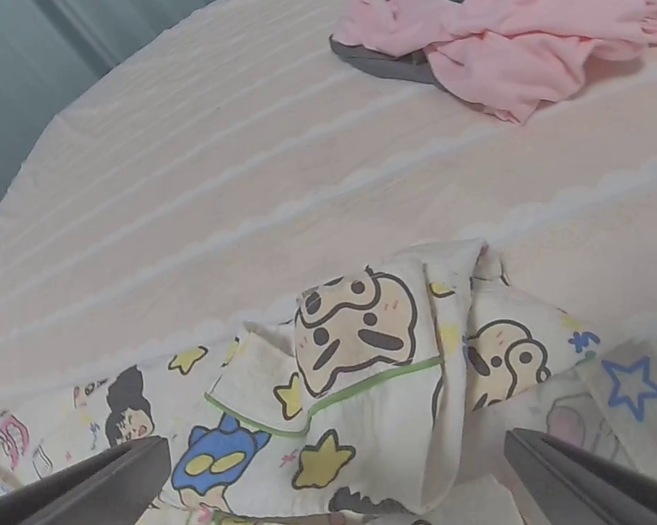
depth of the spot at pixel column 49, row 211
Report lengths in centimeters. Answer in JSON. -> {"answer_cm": 54.5}
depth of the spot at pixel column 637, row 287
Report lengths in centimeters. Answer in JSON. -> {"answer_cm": 13.9}
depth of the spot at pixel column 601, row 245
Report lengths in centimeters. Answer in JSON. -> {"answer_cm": 15.7}
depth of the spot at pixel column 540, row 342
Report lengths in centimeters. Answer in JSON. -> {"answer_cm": 13.0}
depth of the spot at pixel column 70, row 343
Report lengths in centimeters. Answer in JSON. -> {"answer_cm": 30.6}
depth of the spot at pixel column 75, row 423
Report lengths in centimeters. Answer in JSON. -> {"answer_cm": 22.9}
